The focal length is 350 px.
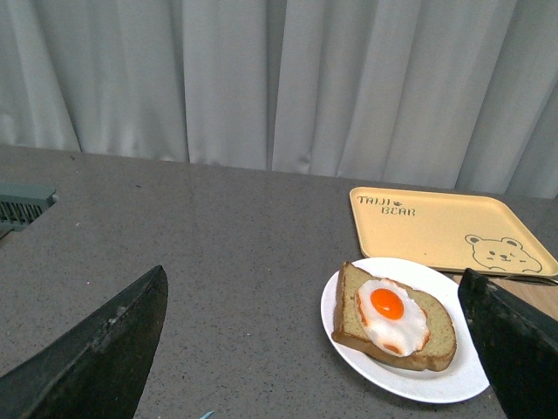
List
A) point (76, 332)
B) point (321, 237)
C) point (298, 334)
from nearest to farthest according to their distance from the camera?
1. point (76, 332)
2. point (298, 334)
3. point (321, 237)

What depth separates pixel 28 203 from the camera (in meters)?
0.635

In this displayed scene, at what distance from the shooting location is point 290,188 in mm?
711

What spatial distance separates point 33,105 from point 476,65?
878mm

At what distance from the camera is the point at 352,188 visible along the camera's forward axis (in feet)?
2.389

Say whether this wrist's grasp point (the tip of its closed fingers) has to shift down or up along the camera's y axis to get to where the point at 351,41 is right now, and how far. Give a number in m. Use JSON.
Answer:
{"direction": "up", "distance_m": 0.325}

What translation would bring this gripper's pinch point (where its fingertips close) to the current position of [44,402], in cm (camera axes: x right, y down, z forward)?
(-4.8, 1.2, -4.6)

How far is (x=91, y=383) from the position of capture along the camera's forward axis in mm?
65

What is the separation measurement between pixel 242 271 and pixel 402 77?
0.445 m

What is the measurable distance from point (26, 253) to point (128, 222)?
148 millimetres

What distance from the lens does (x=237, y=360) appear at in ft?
1.247

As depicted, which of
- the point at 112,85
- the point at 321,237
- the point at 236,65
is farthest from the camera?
the point at 112,85

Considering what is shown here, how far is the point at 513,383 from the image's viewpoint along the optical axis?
78 millimetres

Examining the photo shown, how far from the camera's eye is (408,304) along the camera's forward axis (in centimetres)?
38.7

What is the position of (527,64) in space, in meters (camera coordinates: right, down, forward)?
(0.441, -0.267, 0.612)

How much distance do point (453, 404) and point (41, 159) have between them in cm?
86.6

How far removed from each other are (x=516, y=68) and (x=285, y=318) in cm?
60.4

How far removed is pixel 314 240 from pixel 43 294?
387 mm

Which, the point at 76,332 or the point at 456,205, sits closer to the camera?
the point at 76,332

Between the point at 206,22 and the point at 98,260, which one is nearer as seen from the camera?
the point at 98,260

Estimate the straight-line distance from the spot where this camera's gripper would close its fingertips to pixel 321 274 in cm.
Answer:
41.1

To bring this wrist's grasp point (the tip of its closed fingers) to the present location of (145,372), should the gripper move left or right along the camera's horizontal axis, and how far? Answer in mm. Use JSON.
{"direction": "left", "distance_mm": 43}

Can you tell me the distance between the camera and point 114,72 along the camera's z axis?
0.697 m

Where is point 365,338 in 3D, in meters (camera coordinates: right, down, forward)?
(0.091, 0.129, 0.361)

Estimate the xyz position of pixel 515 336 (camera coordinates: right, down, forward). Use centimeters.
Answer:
(5.3, 2.7, 7.7)

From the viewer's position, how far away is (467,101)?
0.643 m

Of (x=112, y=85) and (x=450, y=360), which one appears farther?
(x=112, y=85)
